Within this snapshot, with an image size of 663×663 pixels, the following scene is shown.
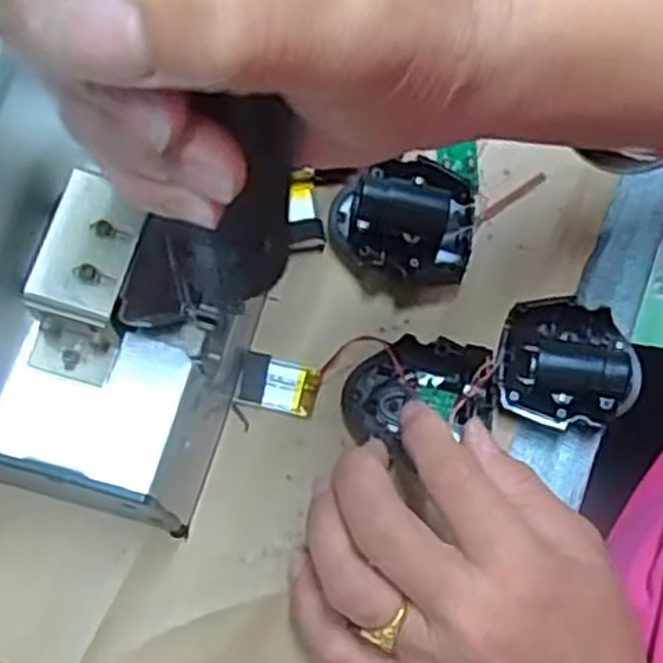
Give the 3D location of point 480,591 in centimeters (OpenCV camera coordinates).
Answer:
(4.9, 8.5, 25.6)

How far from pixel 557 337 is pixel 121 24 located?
23.8 cm

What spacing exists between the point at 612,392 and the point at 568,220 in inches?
3.30

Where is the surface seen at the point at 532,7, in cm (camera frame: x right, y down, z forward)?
(5.0, -7.7, 21.2)

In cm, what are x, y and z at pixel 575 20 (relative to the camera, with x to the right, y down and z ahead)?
(6.2, -7.6, 21.7)

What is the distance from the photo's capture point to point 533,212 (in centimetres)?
36.8

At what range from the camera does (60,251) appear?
253 millimetres

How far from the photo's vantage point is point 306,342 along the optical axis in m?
0.35

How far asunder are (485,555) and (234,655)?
103 millimetres

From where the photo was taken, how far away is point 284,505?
328 mm

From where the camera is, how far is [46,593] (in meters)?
0.31

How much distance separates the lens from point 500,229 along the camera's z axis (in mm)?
368

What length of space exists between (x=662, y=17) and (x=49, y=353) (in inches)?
7.85

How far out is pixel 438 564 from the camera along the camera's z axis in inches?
10.17

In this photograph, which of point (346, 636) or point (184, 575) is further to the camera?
point (184, 575)

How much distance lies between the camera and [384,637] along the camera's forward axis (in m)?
0.26

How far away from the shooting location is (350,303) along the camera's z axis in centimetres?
35.8

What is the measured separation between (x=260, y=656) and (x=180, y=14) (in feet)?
0.74

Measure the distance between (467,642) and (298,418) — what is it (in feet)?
0.40
